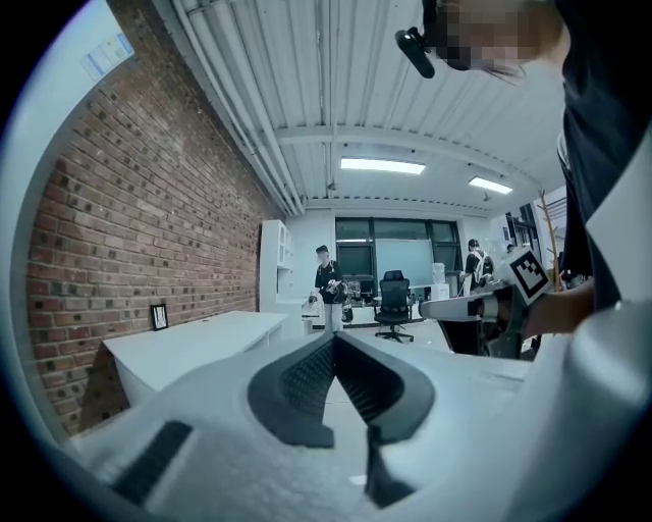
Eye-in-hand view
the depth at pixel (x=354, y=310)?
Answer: ~3.32 m
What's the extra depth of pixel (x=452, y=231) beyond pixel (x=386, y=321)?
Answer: ~1.77 m
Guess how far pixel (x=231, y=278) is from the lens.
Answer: ~1.47 m
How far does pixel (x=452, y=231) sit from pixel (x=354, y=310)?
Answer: ~3.71 m
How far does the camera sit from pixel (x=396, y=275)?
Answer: ~2.62 m
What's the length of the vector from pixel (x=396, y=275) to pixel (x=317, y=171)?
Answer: ~2.35 m
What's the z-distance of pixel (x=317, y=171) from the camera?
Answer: ~2.56 m
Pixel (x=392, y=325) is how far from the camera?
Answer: ~2.27 m
